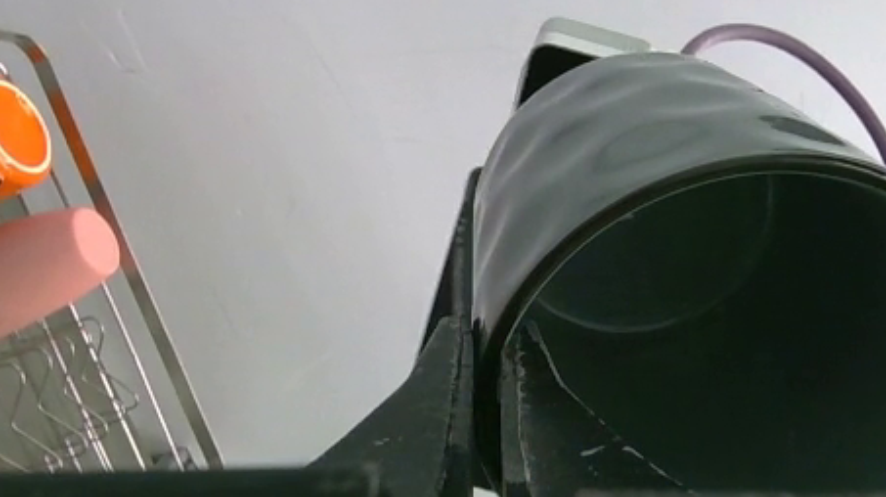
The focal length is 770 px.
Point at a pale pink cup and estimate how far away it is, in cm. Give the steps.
Pixel: (0, 278)
Edge pixels: (7, 223), (40, 317)
Span in pixels = √((40 - 7)² + (317 - 223)²) = 100 px
Real span ≈ 7.0 cm
Depth = focal length · real span / span in pixels = 770 · 7.0 / 100 = 53.9 cm
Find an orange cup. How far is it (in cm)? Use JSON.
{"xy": [6, 122], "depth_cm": 53.0}
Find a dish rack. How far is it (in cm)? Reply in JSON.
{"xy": [85, 392], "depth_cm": 69.2}
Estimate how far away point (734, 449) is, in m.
0.17
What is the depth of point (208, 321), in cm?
79.9
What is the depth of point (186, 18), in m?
0.73
